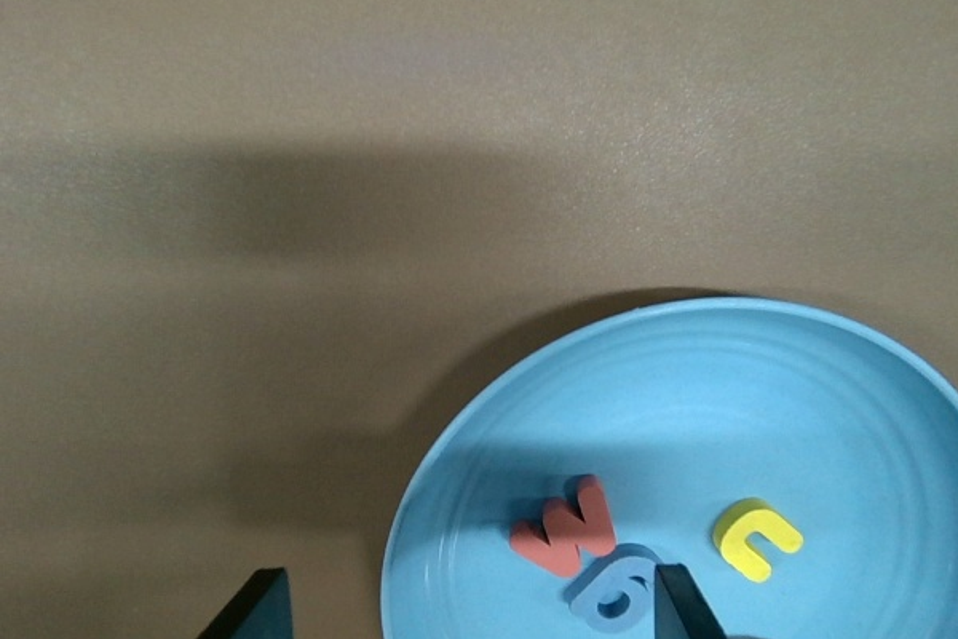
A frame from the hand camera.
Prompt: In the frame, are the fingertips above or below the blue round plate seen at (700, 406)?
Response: below

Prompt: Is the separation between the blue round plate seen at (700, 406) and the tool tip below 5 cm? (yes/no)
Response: no

